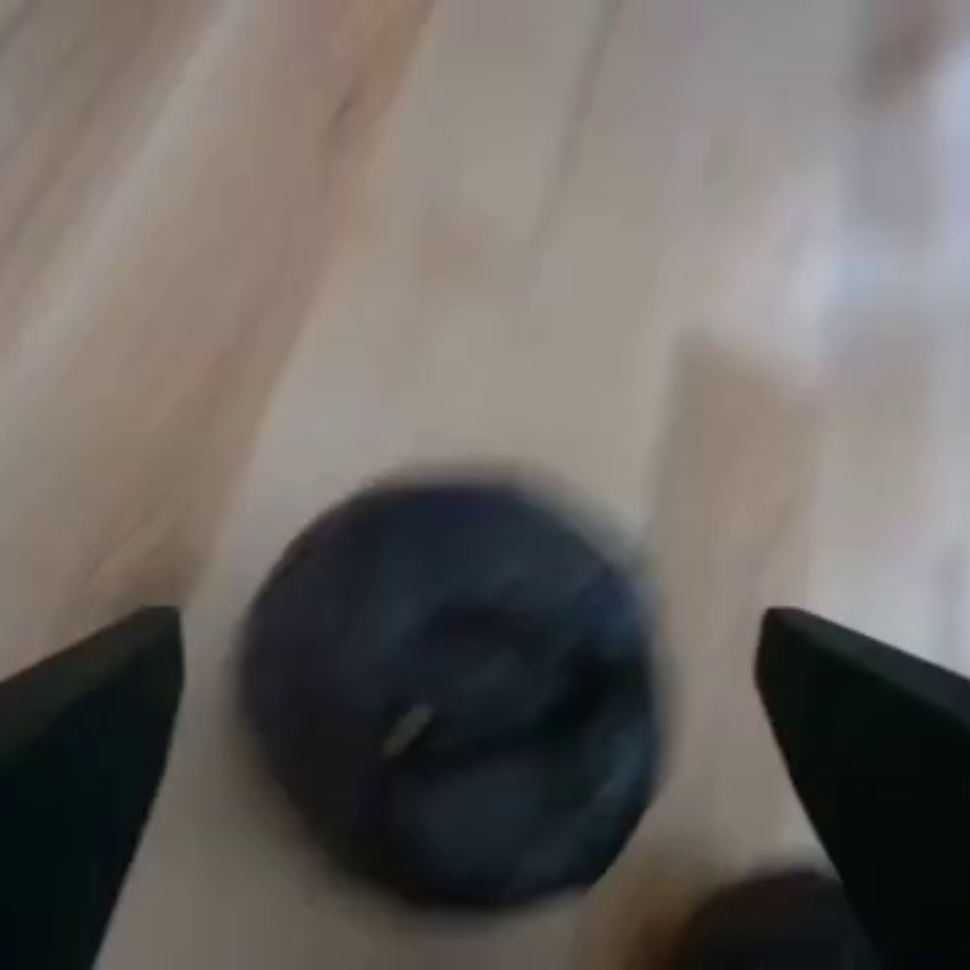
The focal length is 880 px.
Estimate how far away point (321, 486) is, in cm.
17.0
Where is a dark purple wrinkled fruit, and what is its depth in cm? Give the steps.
Position in the image: (445, 658)
Endpoints: (449, 483), (449, 906)
Size in pixels = 906 - 483 = 423 px
Real size ≈ 5.7 cm
Depth = focal length · real size / size in pixels = 880 · 5.7 / 423 = 11.9 cm
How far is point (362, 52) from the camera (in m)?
0.208
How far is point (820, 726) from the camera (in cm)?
9.3
